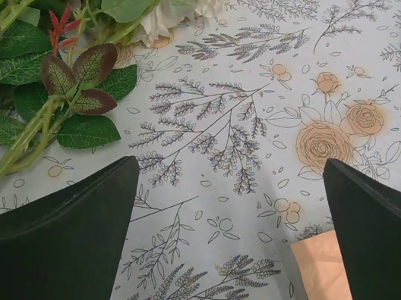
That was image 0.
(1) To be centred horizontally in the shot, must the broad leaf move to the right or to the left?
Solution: right
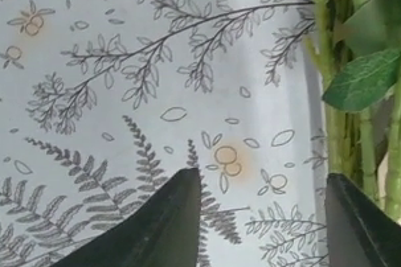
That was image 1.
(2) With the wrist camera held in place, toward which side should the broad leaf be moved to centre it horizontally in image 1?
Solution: left
